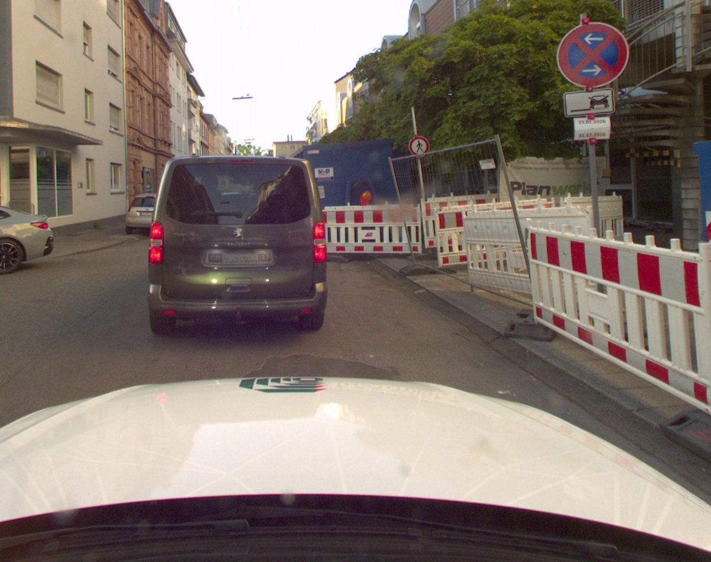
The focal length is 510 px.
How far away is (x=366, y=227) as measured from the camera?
41.2ft

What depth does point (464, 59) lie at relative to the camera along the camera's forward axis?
9.75 metres

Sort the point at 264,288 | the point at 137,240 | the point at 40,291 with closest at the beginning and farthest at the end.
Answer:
the point at 264,288 → the point at 40,291 → the point at 137,240

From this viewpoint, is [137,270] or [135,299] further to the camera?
[137,270]

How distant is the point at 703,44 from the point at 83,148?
1894 centimetres

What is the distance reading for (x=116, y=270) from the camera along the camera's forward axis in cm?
918

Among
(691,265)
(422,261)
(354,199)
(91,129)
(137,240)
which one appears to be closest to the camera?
(691,265)

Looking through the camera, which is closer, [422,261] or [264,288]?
[264,288]

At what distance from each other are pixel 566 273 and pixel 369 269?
5.53 metres

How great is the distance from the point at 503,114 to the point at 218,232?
6518mm

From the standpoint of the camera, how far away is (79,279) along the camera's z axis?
825 cm

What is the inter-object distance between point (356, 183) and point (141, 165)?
808 inches

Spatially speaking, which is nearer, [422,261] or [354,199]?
[422,261]

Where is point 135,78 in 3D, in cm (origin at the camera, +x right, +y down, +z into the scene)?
(-1220, -1084, 2545)

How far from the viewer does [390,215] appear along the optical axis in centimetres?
1074

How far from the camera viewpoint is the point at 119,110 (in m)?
23.4

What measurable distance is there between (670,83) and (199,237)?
322 inches

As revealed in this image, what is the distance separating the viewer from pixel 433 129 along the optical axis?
469 inches

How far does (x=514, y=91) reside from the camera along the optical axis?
9.36 meters

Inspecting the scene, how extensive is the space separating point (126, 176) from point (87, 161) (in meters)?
5.06

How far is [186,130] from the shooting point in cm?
4506

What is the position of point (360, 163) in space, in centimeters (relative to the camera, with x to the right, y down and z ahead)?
(7, -279, 1227)

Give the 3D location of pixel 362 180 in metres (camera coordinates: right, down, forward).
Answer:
(0.12, -2.39, 12.34)
